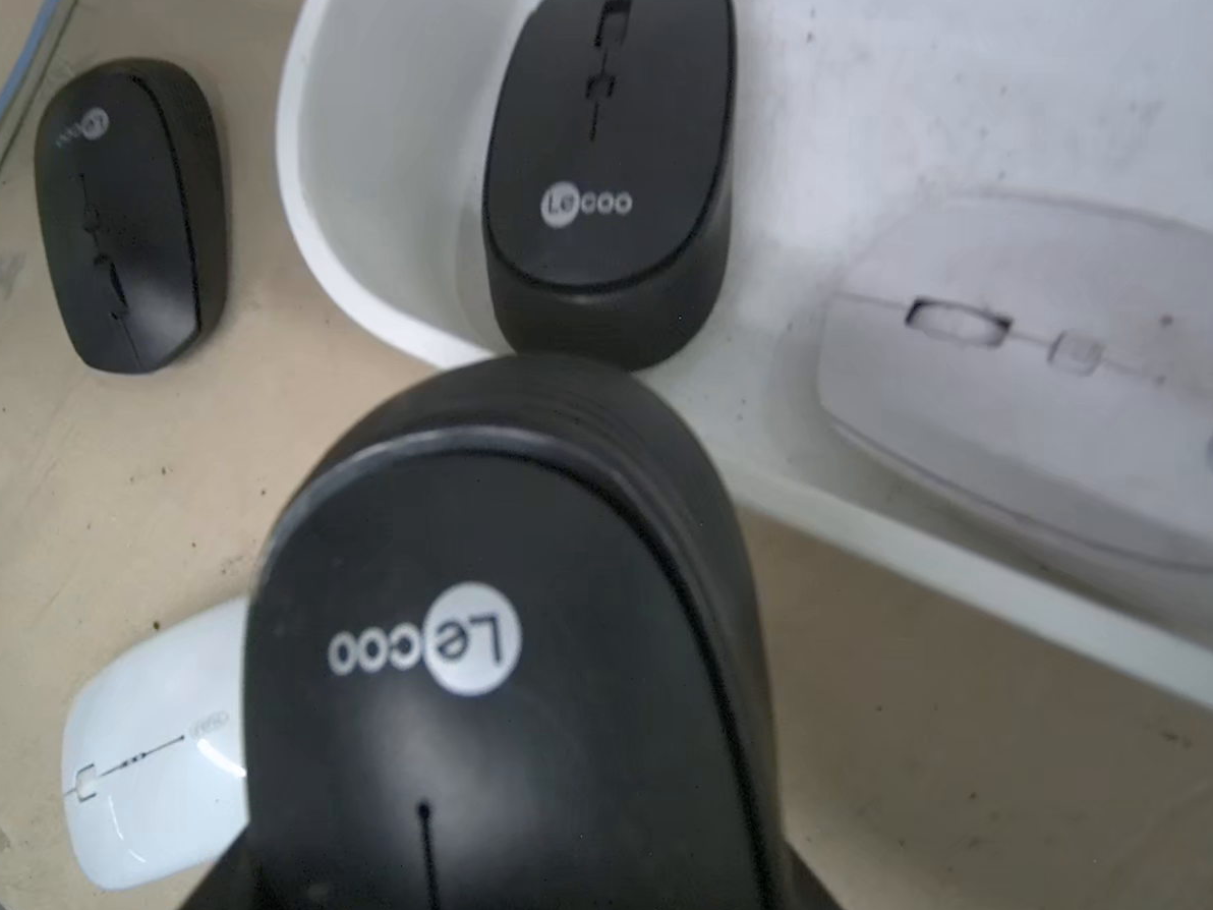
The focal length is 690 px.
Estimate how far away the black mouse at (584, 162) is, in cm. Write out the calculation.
True span ~ 5.6 cm
Endpoints: (486, 159), (728, 168)
Span in the image = sqrt((728 - 486)**2 + (168 - 159)**2) = 242 px
Depth = focal length * true span / span in the image = 690 * 5.6 / 242 = 16.0 cm
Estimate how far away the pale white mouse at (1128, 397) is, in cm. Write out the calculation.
True span ~ 5.9 cm
Endpoints: (1087, 559), (1174, 224)
Span in the image = sqrt((1174 - 1087)**2 + (559 - 224)**2) = 346 px
Depth = focal length * true span / span in the image = 690 * 5.9 / 346 = 11.8 cm
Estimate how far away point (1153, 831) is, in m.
0.138
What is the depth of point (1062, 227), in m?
0.131
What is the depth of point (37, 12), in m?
0.266
